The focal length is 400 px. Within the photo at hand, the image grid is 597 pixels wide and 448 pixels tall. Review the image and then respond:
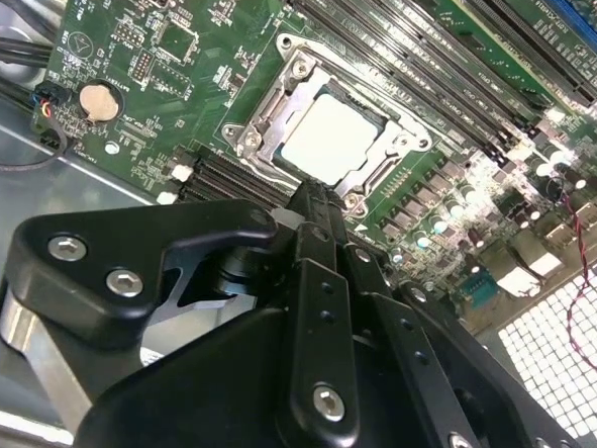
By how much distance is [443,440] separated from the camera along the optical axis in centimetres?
6.4

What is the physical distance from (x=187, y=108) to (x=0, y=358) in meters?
0.166

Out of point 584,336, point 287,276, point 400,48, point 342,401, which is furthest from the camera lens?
point 584,336

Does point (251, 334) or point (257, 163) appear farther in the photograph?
point (257, 163)

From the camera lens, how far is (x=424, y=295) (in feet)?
0.387

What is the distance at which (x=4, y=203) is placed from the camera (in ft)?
0.594

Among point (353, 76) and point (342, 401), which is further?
point (353, 76)

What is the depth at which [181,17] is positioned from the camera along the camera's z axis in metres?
0.191

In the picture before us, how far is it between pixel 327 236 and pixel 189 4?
0.140 metres

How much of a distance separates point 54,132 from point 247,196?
114 mm

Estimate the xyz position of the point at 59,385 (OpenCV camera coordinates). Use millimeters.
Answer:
(-40, 27, 65)

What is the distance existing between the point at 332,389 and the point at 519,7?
206 millimetres

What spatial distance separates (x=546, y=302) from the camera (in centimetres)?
24.8

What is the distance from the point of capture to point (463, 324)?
27.7 centimetres

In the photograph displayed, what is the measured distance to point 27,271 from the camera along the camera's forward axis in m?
0.064

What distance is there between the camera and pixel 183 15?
0.625 feet

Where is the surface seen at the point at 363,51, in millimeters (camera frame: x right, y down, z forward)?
(32, -85, 199)

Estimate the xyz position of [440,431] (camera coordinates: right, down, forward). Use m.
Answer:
(0.023, 0.034, 0.065)

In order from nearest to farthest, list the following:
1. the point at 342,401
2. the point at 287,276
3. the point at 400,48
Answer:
the point at 342,401, the point at 287,276, the point at 400,48

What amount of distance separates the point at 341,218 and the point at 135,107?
141 mm

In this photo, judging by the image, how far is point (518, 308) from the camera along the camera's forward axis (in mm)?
260

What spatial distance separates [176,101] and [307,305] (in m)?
0.169

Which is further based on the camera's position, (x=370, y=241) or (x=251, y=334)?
(x=370, y=241)
